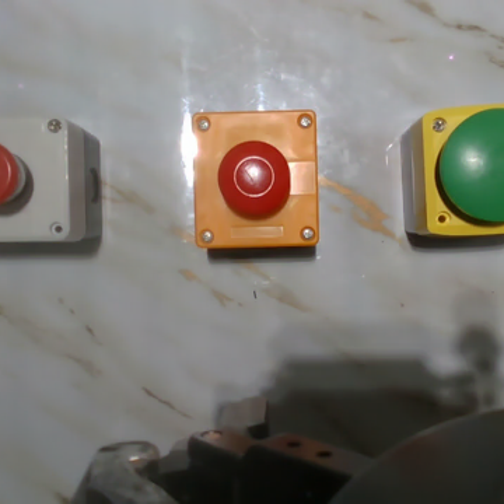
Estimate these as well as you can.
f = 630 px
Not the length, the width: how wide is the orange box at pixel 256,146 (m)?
0.07 m
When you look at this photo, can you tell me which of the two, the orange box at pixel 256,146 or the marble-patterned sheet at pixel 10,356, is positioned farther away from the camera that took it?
The marble-patterned sheet
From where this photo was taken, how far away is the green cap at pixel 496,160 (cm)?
35 cm
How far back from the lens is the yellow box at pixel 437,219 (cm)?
37 cm
